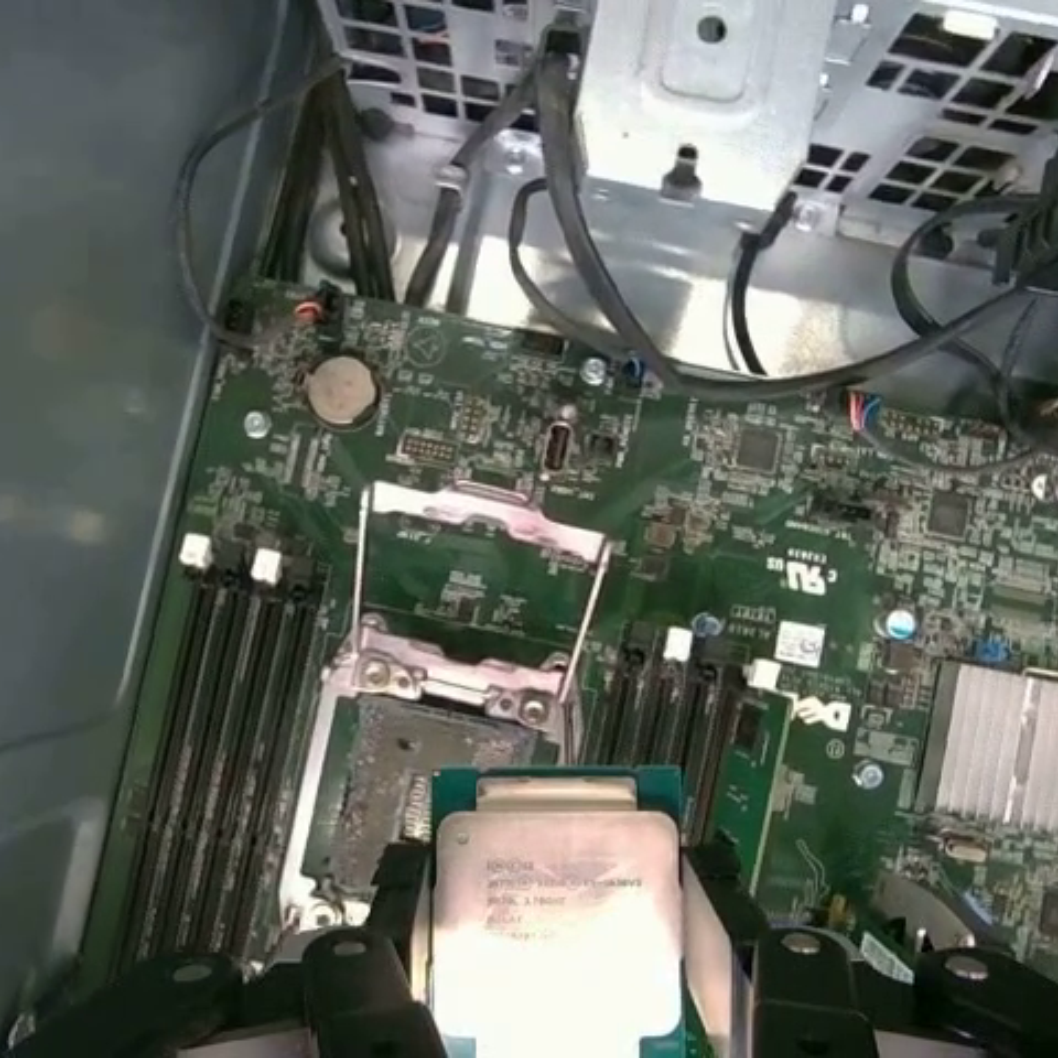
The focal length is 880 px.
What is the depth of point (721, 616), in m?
0.25
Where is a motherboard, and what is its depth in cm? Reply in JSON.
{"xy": [463, 545], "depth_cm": 25.6}
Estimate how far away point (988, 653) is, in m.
0.25
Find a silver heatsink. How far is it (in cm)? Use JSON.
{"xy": [1019, 743], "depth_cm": 23.9}
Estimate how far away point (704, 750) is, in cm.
24.8
